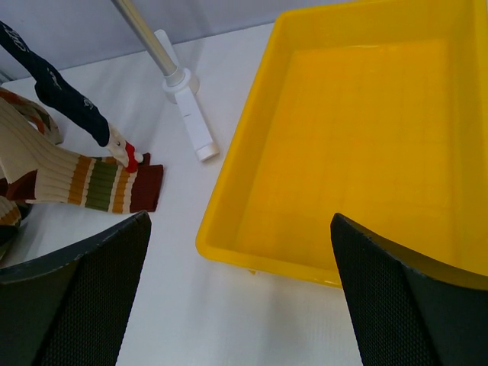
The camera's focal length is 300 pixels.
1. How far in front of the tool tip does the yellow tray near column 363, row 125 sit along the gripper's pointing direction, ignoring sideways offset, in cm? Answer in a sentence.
The yellow tray is 20.5 cm ahead.
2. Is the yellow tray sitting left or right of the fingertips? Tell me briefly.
Right, no doubt.
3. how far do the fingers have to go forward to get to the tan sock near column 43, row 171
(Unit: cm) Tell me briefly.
Looks like 15.2 cm.
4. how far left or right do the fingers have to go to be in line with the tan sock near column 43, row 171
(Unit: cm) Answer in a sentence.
It comes to 23.8 cm left.
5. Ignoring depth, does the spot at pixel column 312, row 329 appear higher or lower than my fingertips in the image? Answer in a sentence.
The spot at pixel column 312, row 329 is lower in the image.
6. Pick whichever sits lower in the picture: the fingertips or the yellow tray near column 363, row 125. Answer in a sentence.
In the picture, the fingertips appear lower than the yellow tray near column 363, row 125.
